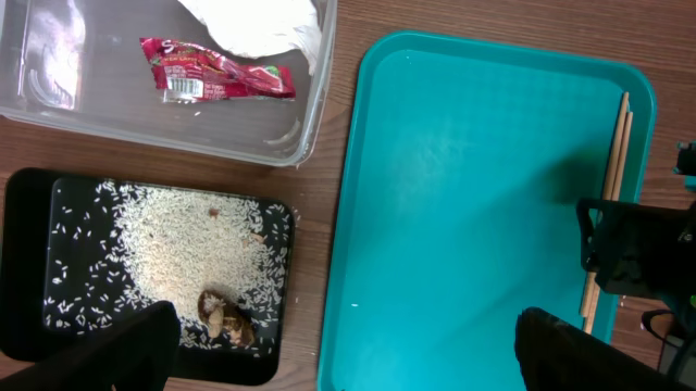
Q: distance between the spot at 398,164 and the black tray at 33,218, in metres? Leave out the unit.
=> 0.372
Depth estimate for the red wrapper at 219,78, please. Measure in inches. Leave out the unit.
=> 13.1
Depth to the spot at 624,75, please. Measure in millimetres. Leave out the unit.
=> 359
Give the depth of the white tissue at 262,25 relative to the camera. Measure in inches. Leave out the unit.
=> 12.5
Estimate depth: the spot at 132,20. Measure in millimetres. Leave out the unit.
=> 352
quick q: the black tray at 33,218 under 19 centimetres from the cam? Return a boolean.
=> false
